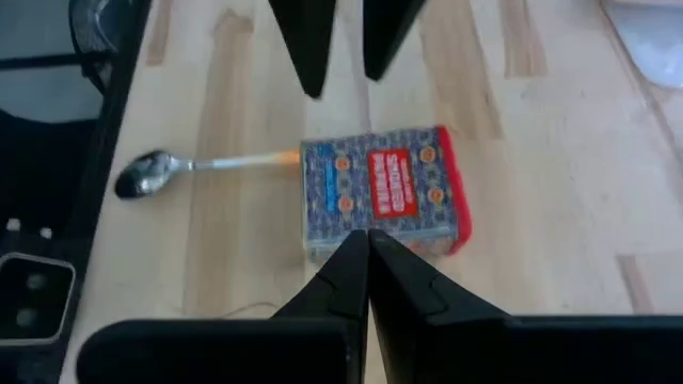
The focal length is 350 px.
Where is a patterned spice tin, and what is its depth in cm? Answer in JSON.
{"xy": [382, 181], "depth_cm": 17.7}
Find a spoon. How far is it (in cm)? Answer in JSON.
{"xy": [147, 174], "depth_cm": 22.6}
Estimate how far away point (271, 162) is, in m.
0.237
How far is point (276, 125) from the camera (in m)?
0.248
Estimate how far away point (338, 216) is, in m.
0.171
